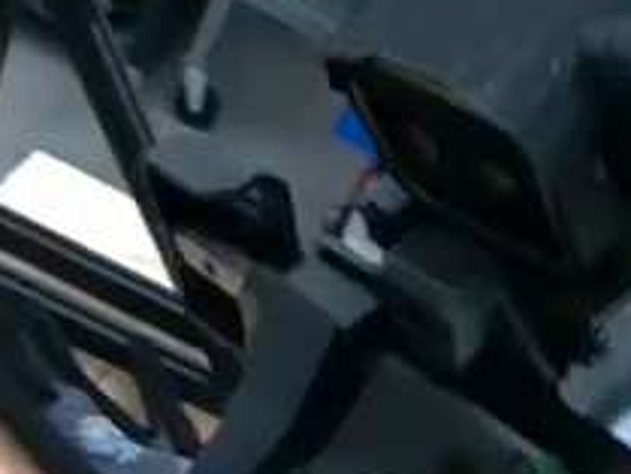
**Of the two, the surface at (538, 98) and the surface at (372, 351), which one is farther back?**
the surface at (372, 351)

**What's the length of the vector from the surface at (451, 188) to the surface at (572, 203)?**
around 31 millimetres

**How far from the camera would you say the surface at (86, 243) is?**
around 663 millimetres

